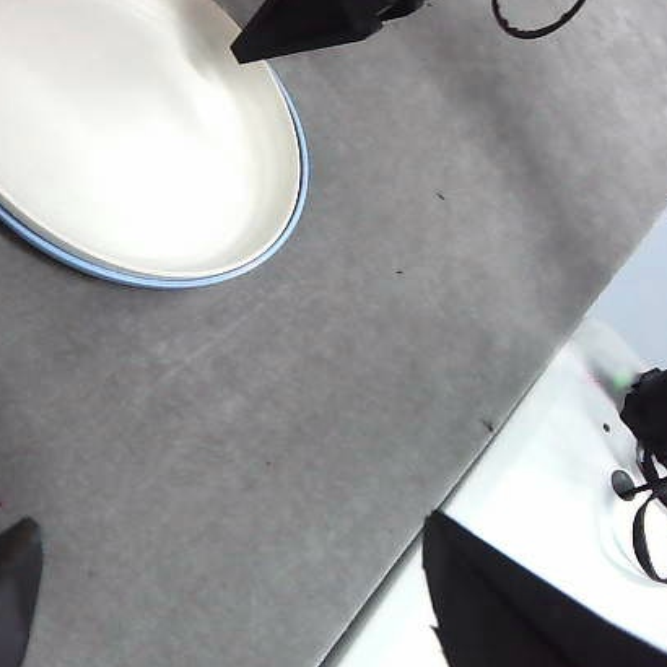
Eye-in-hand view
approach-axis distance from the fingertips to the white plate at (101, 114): 31 cm
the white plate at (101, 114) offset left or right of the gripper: left 7 cm
